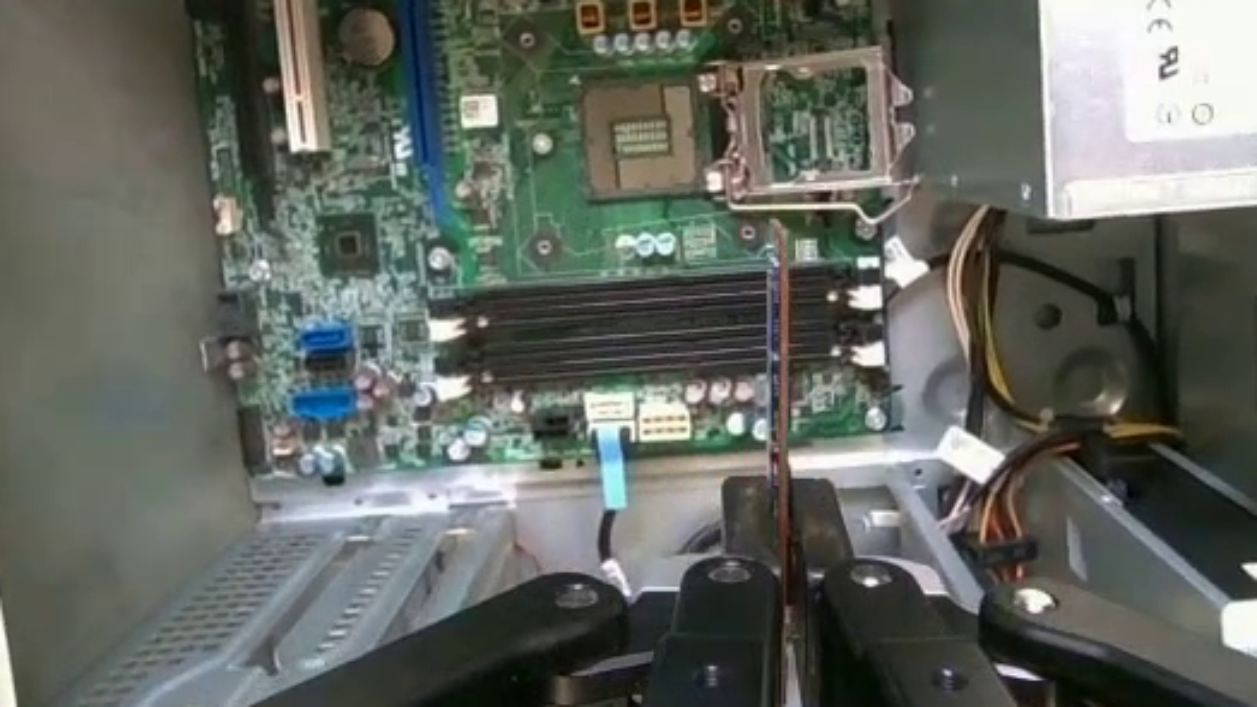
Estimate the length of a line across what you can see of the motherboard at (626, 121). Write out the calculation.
Physical size ~ 24.9 cm
Edge pixels: (212, 150), (902, 102)
Size in pixels = sqrt((902 - 212)**2 + (150 - 102)**2) = 692 px
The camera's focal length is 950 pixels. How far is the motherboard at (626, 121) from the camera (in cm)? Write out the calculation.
Distance = focal length * physical size / size in pixels = 950 * 24.9 / 692 = 34.2 cm
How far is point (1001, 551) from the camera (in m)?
0.34
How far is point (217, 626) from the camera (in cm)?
28.4
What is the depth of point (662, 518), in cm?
37.9
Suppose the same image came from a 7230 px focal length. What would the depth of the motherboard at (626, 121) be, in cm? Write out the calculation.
Distance = focal length * physical size / size in pixels = 7230 * 24.9 / 692 = 260.2 cm
